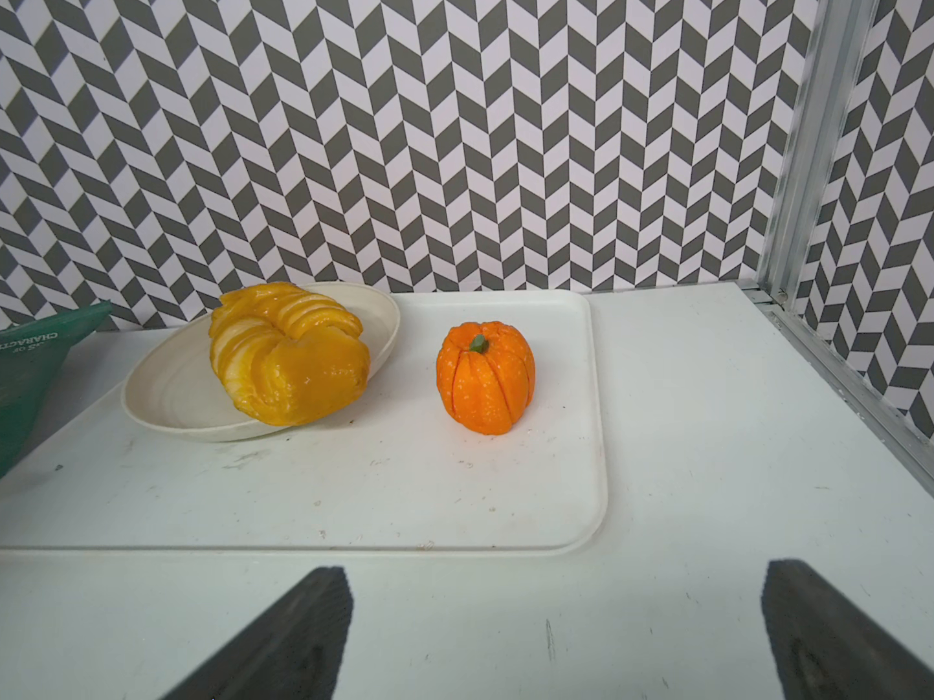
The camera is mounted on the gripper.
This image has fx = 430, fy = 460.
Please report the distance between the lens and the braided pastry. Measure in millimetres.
273
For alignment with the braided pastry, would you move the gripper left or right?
left
